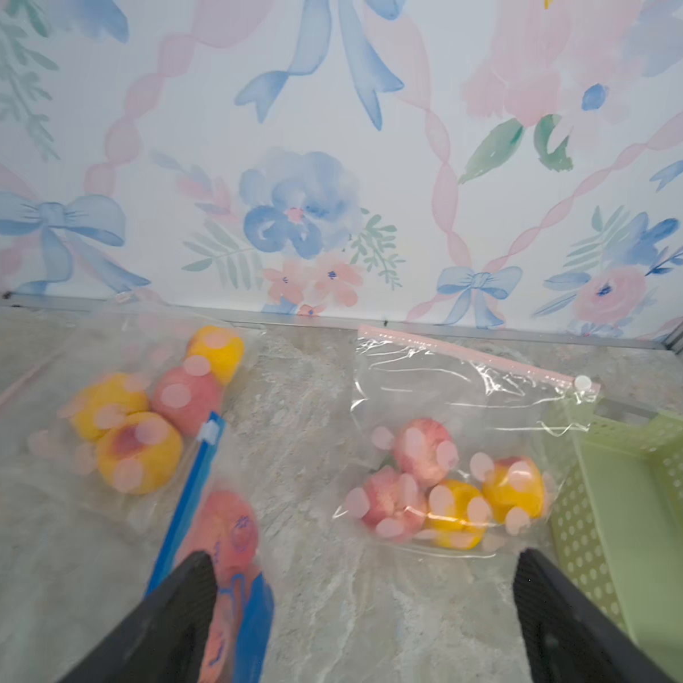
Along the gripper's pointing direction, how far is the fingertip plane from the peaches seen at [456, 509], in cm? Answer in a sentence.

For the fingertips to be even with the peaches seen at [456, 509], the arm must advance 18.9 centimeters.

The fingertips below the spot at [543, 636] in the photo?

No.

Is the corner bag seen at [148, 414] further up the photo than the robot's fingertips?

Yes.

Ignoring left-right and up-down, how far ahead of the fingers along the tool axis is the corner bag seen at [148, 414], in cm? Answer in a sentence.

Along the gripper's pointing direction, the corner bag seen at [148, 414] lies ahead of the fingertips by 22.5 centimeters.

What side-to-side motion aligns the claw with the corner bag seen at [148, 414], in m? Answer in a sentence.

The lateral move that lines the hand up with the corner bag seen at [148, 414] is 0.200 meters left.

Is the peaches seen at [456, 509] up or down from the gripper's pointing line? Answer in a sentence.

In the tool frame, the vertical direction toward the peaches seen at [456, 509] is down.

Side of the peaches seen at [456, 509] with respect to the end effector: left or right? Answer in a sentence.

With the gripper as reference, the peaches seen at [456, 509] sits to the right.

